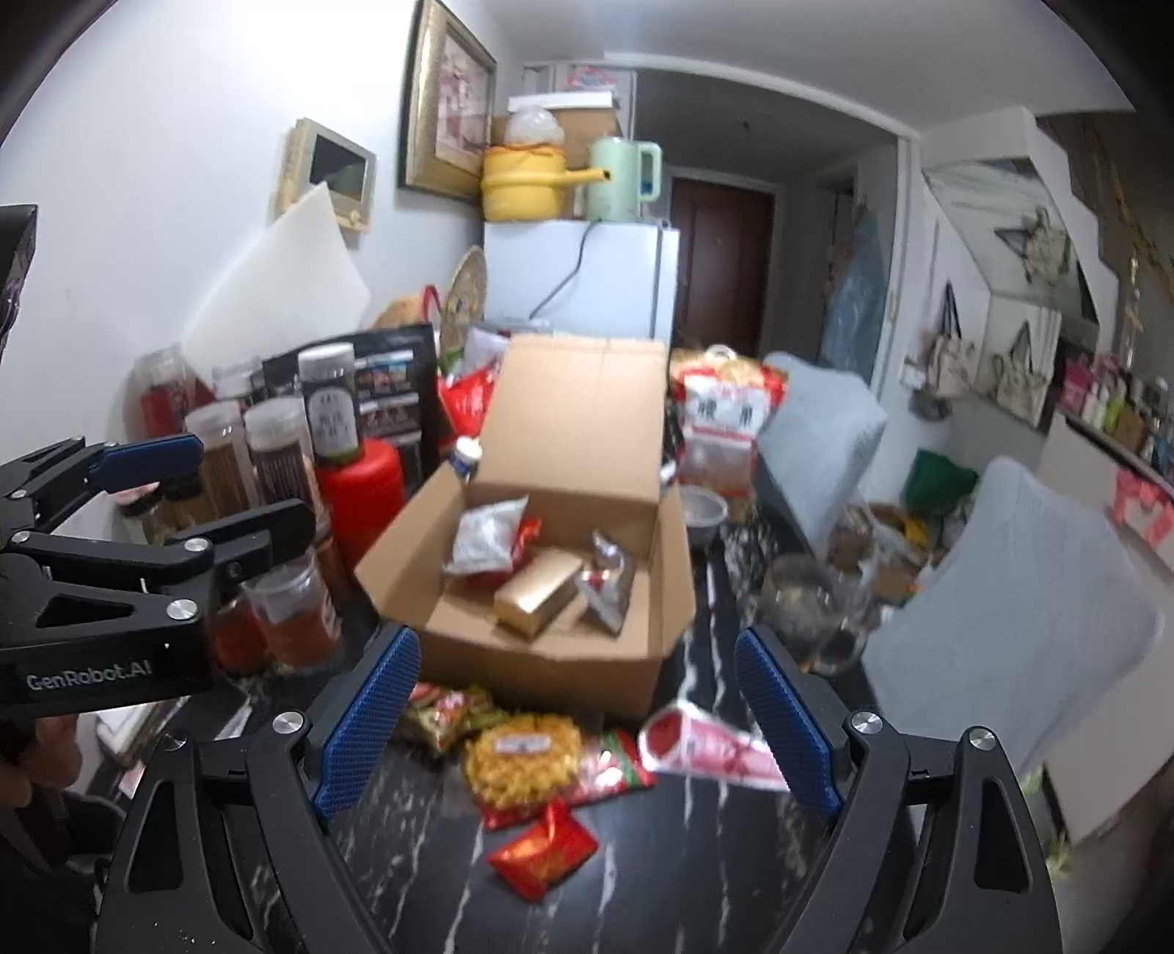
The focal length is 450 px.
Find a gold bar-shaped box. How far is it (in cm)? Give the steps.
Position in the image: (540, 591)
Edges: (520, 571), (560, 610)
Apparent span = √((560 − 520)² + (610 − 571)²) = 56 px
Real span ≈ 5.8 cm
Depth = focal length × real span ÷ apparent span = 450 × 5.8 ÷ 56 = 46.6 cm
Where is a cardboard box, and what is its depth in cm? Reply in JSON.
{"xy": [577, 415], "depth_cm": 57.3}
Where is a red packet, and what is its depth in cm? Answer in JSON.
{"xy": [556, 846], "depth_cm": 23.6}
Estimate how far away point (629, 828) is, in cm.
27.3
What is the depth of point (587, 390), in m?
0.590
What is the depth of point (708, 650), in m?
0.438
